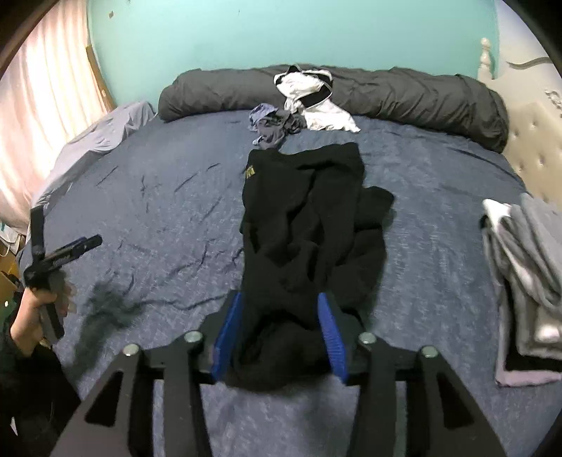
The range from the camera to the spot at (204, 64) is 0.921 m.
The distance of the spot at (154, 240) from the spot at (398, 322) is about 0.492 m.
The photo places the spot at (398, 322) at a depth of 0.266 m.
